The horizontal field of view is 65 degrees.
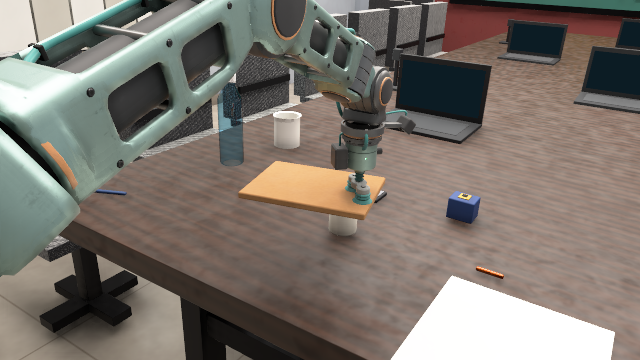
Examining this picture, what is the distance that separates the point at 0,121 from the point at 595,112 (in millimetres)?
2232

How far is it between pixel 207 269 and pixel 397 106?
1236mm

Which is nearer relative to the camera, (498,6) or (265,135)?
(265,135)

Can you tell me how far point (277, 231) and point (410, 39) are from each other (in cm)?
363.5

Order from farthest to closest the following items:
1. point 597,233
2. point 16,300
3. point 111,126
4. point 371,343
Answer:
point 16,300, point 597,233, point 371,343, point 111,126

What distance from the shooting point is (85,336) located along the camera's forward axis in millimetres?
1811

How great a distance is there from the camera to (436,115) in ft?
6.18

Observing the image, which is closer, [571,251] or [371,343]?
[371,343]

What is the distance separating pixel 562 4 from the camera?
16.346 feet

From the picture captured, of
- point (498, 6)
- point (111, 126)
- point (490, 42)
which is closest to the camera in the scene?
point (111, 126)

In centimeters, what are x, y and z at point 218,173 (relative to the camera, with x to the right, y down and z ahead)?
(-27.1, -1.7, 134.3)

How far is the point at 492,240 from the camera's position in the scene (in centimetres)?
106.5

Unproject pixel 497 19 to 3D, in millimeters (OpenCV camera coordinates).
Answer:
(1928, -1744, 5456)

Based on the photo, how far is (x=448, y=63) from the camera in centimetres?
179.6

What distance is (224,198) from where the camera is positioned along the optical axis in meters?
1.21

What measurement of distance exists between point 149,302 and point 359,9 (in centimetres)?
525.6

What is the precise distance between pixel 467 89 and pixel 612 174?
1.838ft

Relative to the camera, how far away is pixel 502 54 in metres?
3.29

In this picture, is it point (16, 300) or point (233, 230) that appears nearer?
point (233, 230)

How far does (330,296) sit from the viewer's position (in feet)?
2.84

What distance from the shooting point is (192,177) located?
131.3 cm

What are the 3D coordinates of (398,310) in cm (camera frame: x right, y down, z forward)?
(13.1, 21.8, 83.8)

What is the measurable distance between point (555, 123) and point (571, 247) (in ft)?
3.24
